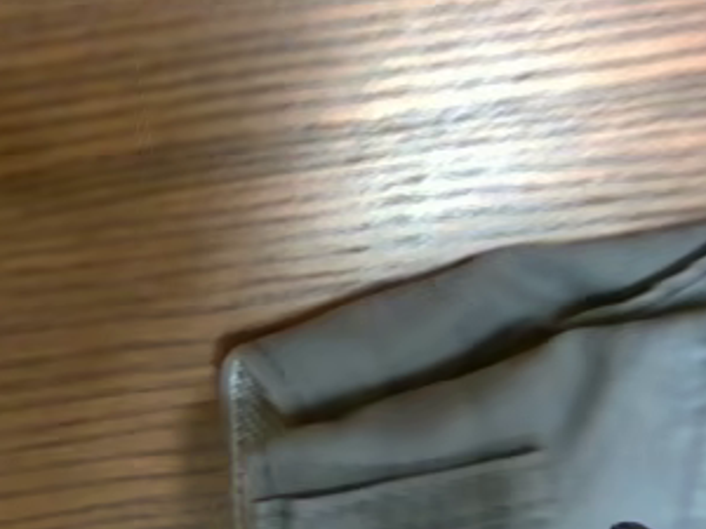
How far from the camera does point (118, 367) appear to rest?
5.87 inches

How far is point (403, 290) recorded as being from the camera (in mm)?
152

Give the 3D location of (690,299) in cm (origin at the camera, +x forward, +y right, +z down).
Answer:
(15.9, 6.7, 0.7)

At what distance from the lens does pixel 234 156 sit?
14.6 centimetres

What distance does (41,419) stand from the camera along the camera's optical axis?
149 mm

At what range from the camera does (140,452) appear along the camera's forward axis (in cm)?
15.2

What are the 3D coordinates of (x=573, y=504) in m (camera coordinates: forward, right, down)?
(0.162, 0.045, 0.050)

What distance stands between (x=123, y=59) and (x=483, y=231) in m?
0.076

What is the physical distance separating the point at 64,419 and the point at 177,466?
2.5 cm

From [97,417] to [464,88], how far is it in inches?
3.82

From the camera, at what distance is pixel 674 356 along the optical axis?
159 mm

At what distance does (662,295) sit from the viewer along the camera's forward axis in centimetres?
15.8

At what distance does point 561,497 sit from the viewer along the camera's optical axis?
16.1cm

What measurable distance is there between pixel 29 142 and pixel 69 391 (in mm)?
50

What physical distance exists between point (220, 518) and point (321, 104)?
0.086 metres

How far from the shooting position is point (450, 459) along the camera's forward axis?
0.518 ft

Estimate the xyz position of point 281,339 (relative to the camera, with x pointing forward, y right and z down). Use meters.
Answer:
(0.151, -0.015, 0.015)

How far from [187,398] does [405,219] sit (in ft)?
0.184
